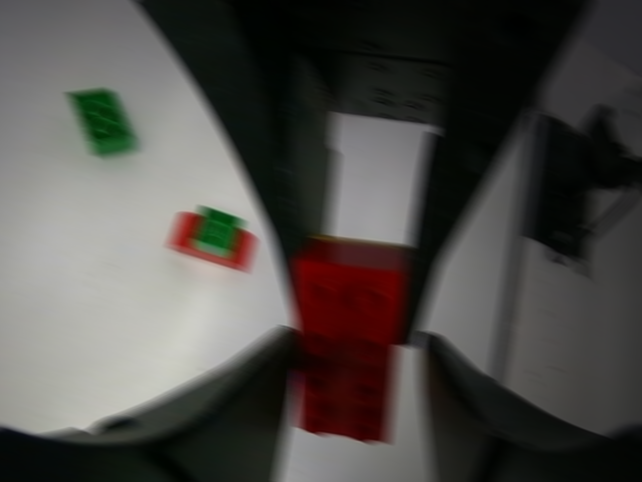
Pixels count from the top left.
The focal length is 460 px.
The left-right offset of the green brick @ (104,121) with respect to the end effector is 21.9 centimeters to the left.
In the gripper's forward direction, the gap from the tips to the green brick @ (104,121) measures 25.7 centimeters.
